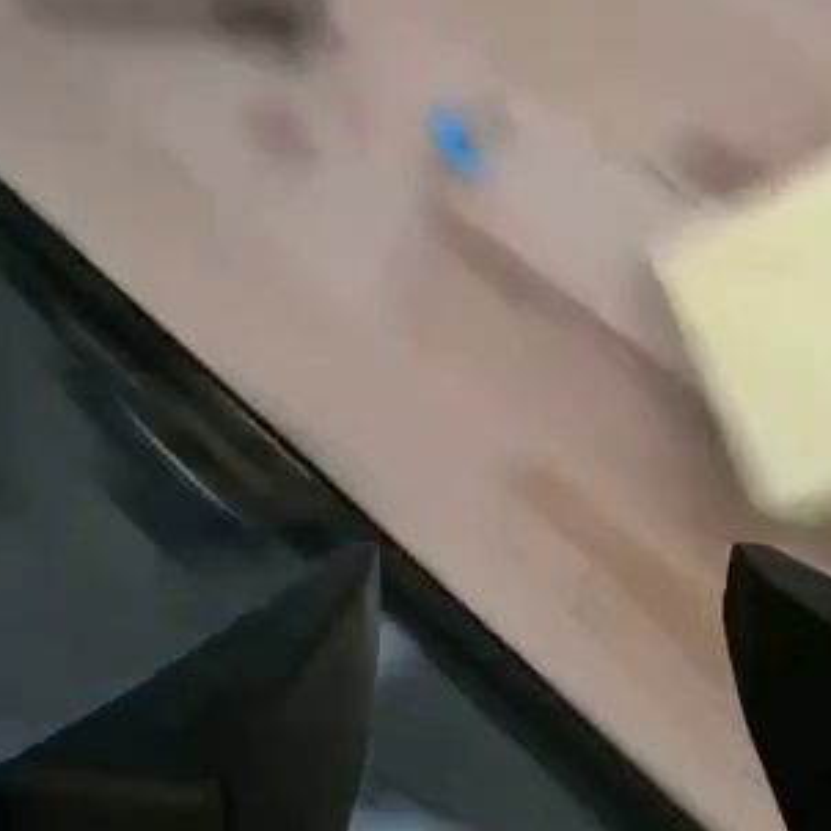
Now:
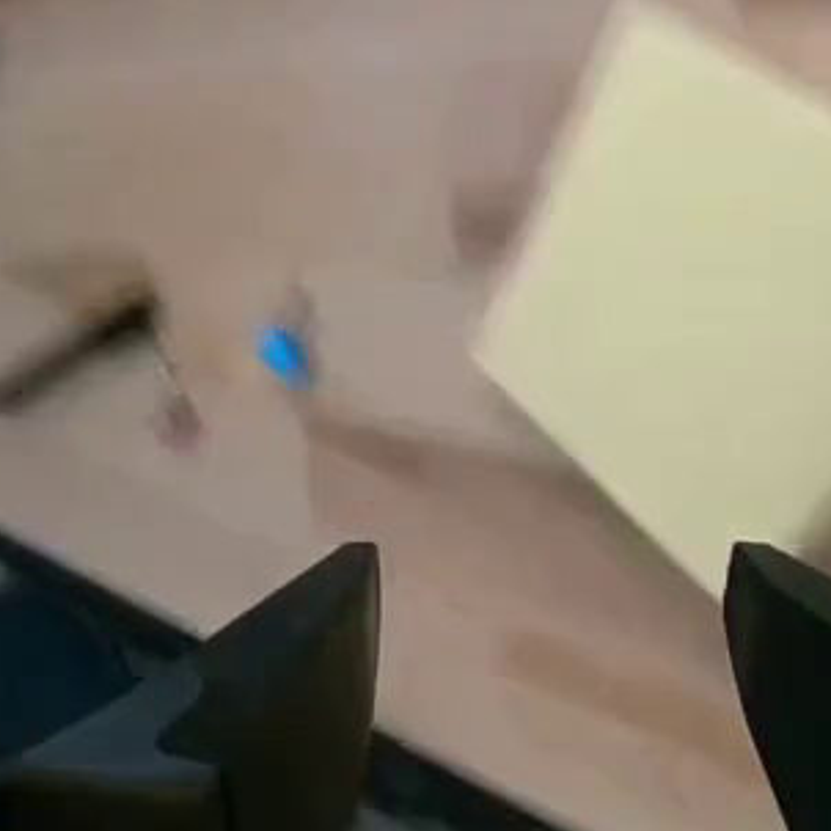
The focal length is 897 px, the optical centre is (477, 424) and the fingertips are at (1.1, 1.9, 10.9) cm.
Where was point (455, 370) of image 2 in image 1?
[618, 245]
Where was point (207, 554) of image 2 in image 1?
[225, 267]
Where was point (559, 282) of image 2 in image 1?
[757, 254]
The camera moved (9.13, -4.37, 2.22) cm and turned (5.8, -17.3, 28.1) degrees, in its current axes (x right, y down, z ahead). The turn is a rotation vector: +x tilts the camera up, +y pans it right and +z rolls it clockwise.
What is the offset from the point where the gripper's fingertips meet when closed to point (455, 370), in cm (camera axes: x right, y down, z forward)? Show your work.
Match in image 1: (618, 245)
Lens distortion: small
With the camera's turn undone = (618, 245) rotated by (-5.8, 17.3, -28.1) degrees = (811, 208)
Parallax in x = 811 - 455 = 356 px
Pixels from centre = 811 - 477 = 334 px
Depth = (focal length * move right - pixels from centre * move ahead) / parallax = (897 * 9.13 - 334 * 2.22) / 356 = (8189.61 - 741.48) / 356 = 7448.13 / 356 = 20.9 cm
Right of the camera = (x - centre x) * depth / focal length = (455 - 477) * 20.9 / 897 = -0.5 cm
Down from the camera = (y - centre y) * depth / focal length = (370 - 424) * 20.9 / 897 = -1.3 cm
Offset = (right, down, depth) - fingertips = (-0.5, -1.3, 20.9) - (1.1, 1.9, 10.9) = (-1.6, -3.2, 10.0) cm
Would closing now pinch that exact spot? no
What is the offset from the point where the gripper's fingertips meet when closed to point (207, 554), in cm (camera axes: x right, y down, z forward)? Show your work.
Match in image 1: (225, 267)
Lens distortion: small
With the camera's turn undone = (225, 267) rotated by (-5.8, 17.3, -28.1) degrees = (473, 428)
Parallax in x = 473 - 207 = 266 px
Pixels from centre = 473 - 477 = -4 px
Depth = (focal length * move right - pixels from centre * move ahead) / parallax = (897 * 9.13 - (-4) * 2.22) / 266 = (8189.61 - (-8.88)) / 266 = 8198.49 / 266 = 30.8 cm
Right of the camera = (x - centre x) * depth / focal length = (207 - 477) * 30.8 / 897 = -9.3 cm
Down from the camera = (y - centre y) * depth / focal length = (554 - 424) * 30.8 / 897 = 4.5 cm
Offset = (right, down, depth) - fingertips = (-9.3, 4.5, 30.8) - (1.1, 1.9, 10.9) = (-10.4, 2.6, 19.9) cm
Would closing now pinch that exact spot? no
